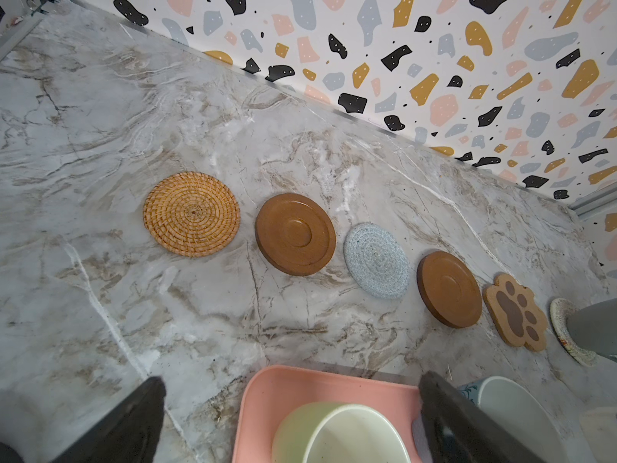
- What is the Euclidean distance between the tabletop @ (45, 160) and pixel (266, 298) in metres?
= 0.28
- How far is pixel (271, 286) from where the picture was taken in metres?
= 0.30
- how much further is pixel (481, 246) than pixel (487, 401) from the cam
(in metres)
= 0.24
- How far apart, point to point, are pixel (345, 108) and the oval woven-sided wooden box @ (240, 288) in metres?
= oval woven-sided wooden box not visible
